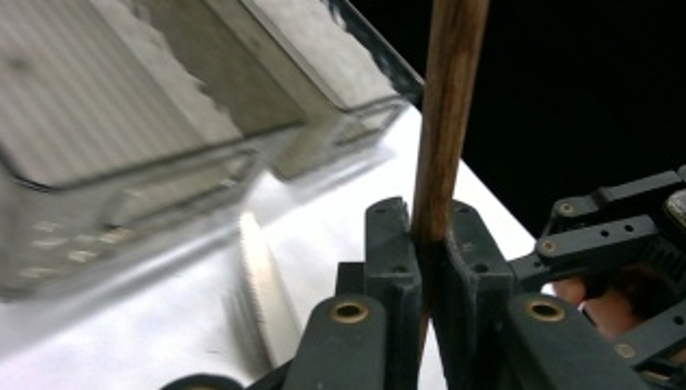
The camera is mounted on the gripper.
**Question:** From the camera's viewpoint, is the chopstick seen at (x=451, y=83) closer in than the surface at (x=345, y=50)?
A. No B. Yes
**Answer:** B.

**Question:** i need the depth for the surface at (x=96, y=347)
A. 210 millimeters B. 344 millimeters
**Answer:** A.

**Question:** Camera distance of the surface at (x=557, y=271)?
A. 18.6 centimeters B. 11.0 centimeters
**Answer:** A.

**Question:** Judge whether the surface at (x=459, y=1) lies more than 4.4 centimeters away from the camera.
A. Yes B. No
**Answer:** A.

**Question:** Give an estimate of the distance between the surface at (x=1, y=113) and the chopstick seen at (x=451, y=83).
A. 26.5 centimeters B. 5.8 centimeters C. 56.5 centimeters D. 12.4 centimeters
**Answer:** A.

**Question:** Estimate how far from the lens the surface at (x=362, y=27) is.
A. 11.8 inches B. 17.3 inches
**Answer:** B.

